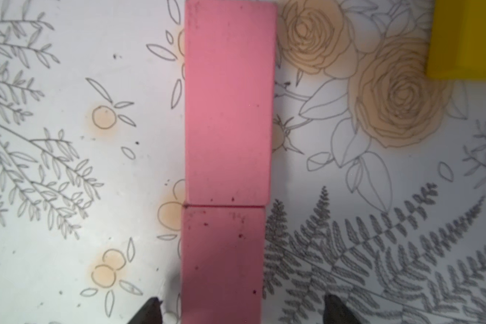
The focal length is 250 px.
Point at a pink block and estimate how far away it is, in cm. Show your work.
Pixel: (230, 28)
Edge pixels: (185, 101), (272, 102)
Size in the image = √((272 - 185)² + (102 - 101)²) = 87 px
Actual size ≈ 2.8 cm
Distance from the camera = focal length · actual size / size in the image = 250 · 2.8 / 87 = 8.0 cm
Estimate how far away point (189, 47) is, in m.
0.077
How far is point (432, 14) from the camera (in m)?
0.093
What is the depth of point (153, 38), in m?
0.090
